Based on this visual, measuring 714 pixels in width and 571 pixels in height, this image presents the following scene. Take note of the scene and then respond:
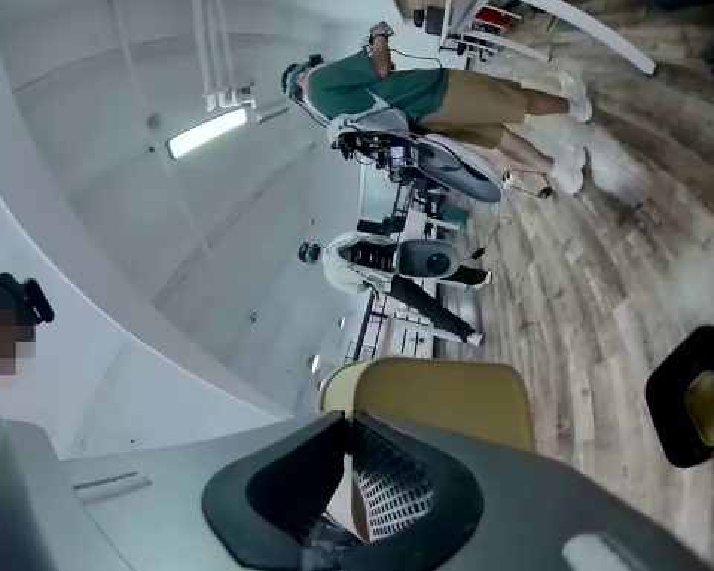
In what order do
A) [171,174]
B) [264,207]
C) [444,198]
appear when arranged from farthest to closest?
[444,198] → [264,207] → [171,174]

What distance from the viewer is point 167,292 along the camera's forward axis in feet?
7.396

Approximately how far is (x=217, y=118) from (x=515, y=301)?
3.145m

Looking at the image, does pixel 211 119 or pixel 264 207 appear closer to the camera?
pixel 211 119

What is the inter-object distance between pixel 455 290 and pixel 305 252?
1841 mm

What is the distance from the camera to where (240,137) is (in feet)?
9.131

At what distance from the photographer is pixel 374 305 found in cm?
316.3

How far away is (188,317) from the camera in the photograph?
8.705 ft

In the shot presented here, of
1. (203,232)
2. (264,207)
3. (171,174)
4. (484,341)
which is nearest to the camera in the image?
(484,341)

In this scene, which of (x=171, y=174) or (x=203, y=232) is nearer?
(x=171, y=174)

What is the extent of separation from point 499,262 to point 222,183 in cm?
347.1

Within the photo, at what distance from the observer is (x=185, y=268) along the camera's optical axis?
2479 mm

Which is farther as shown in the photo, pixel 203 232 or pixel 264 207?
pixel 264 207

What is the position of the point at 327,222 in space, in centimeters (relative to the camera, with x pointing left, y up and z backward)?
(75.8, 168.3, -584.6)

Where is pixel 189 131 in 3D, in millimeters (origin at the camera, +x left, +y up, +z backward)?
(1529, 1473, -1577)

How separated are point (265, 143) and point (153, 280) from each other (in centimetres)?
282.5

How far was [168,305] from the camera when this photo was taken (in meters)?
2.307

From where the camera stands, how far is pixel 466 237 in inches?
106.50

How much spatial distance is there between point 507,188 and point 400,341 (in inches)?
84.12

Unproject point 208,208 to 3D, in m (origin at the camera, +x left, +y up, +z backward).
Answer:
(1.995, 1.075, -2.654)

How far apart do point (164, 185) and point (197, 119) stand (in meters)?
0.782

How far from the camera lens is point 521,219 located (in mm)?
1474

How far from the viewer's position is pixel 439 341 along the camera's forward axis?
8.713 ft
